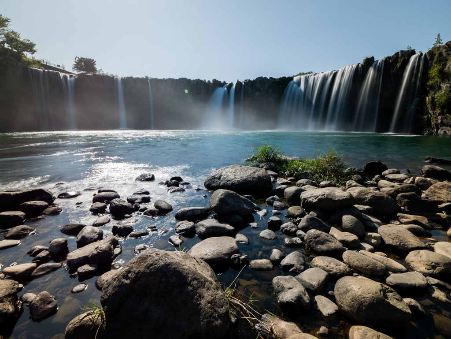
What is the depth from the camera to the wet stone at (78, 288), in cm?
226.0
